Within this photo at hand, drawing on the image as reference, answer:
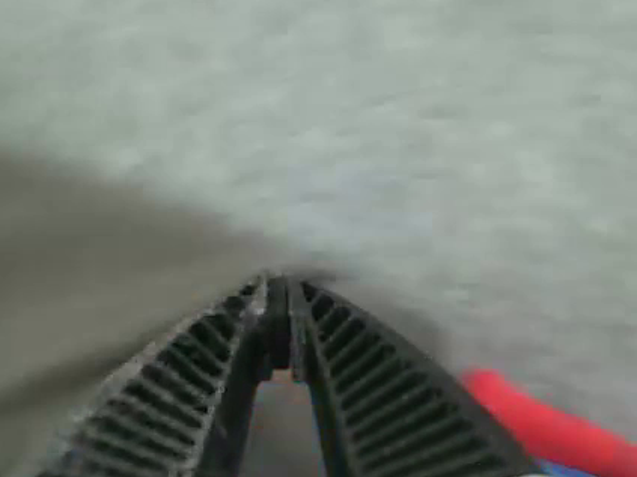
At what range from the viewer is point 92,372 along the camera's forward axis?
0.742 feet

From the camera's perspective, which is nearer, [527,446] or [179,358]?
[179,358]

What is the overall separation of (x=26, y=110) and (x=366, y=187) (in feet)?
0.40

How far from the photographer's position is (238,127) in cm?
24.6

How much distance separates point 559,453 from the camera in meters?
0.23

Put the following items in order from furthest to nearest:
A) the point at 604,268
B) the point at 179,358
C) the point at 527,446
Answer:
the point at 604,268, the point at 527,446, the point at 179,358

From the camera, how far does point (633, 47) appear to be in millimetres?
283

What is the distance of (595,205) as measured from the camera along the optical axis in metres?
0.27

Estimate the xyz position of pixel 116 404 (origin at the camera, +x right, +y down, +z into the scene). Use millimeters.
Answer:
(-28, 23, 97)

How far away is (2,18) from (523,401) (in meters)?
0.22

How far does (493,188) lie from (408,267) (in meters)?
0.05

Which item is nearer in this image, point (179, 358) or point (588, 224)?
point (179, 358)

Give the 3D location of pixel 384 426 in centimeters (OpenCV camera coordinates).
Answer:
(0.9, 2.6, 9.7)

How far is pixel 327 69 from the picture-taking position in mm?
255

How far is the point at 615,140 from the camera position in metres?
0.28

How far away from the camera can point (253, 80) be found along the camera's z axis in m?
0.25

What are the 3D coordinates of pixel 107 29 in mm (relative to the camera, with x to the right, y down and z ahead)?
(-75, -74, 241)

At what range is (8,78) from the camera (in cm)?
23.2

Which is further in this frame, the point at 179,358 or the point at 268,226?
the point at 268,226

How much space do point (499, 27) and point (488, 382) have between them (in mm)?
140

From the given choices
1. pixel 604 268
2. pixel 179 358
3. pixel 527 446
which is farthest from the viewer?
pixel 604 268

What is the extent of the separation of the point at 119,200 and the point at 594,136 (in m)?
0.18

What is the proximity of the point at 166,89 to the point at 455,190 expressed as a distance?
113mm
